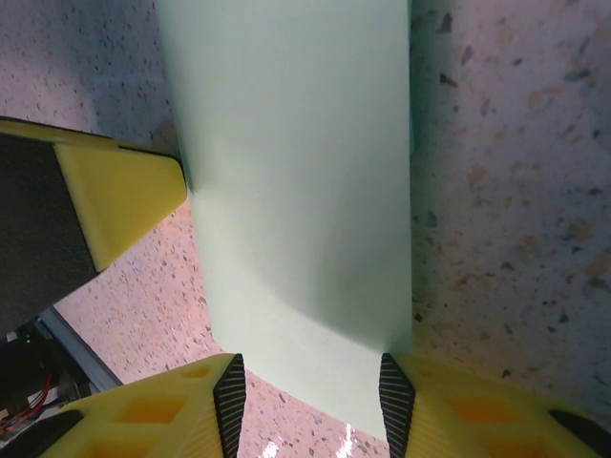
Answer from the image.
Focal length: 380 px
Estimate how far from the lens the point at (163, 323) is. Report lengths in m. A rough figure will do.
0.20 m
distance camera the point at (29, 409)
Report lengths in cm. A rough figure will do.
39 cm
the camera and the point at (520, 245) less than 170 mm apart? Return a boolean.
true
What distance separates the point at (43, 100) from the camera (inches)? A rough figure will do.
9 in
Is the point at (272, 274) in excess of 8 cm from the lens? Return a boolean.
true
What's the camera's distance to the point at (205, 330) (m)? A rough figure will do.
0.17 m
